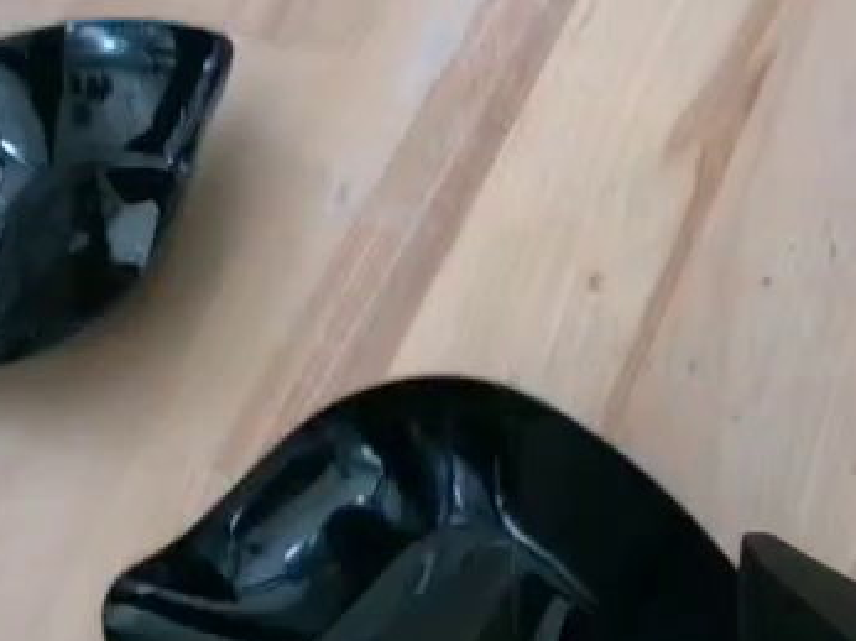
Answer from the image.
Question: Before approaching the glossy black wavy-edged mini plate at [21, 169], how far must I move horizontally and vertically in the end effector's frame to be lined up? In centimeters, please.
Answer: 12.0 cm left / 4.9 cm up

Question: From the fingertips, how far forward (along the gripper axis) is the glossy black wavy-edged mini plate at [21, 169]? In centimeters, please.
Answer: 7.9 cm

